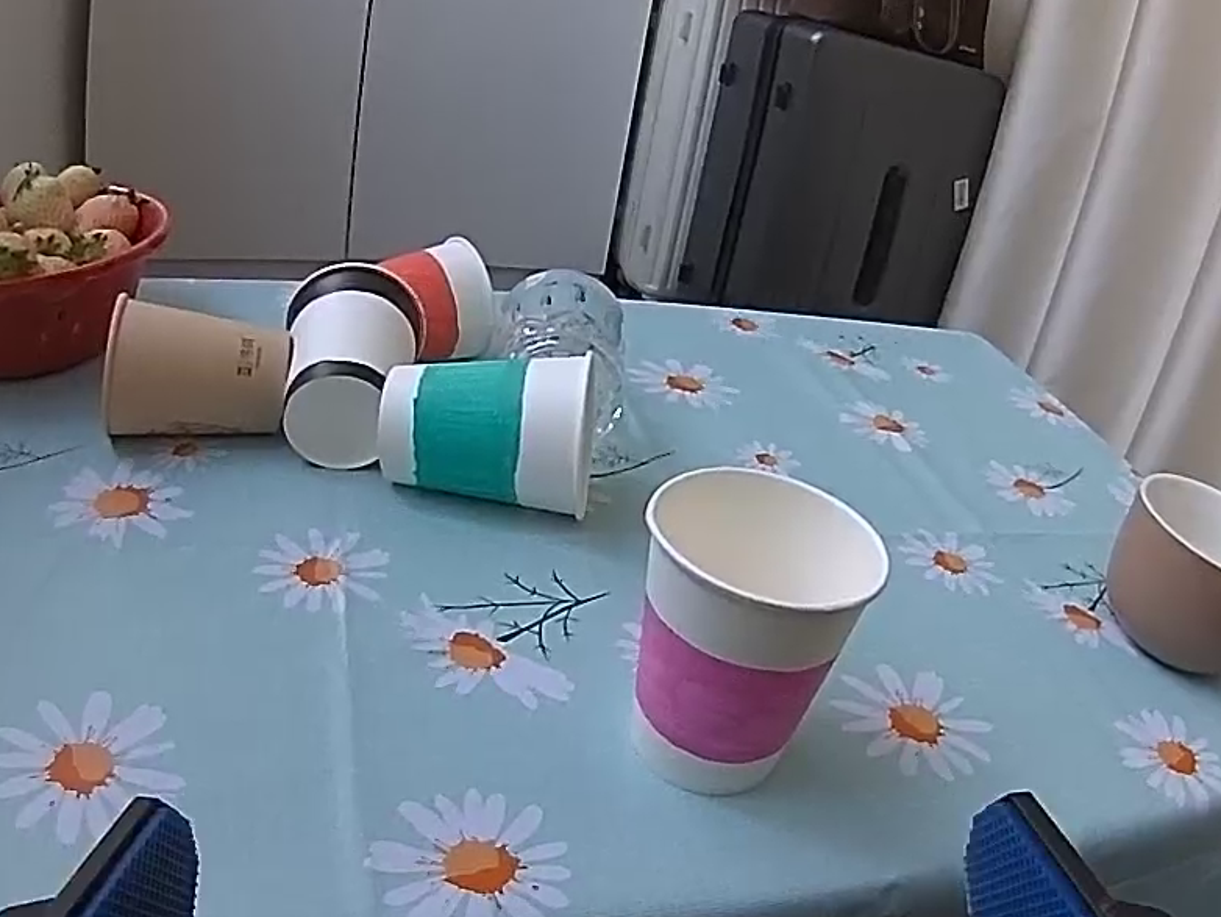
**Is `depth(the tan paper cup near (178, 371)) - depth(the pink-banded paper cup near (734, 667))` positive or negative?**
positive

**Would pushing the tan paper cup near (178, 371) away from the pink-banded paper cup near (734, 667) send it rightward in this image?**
no

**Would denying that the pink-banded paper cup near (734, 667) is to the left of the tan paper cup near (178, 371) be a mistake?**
no

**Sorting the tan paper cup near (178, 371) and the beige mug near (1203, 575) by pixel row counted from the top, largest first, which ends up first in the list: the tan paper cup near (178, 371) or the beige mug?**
the beige mug

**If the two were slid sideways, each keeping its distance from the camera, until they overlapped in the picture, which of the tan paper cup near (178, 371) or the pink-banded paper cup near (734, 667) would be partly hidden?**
the tan paper cup

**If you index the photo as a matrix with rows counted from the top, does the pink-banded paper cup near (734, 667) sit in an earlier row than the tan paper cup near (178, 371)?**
no

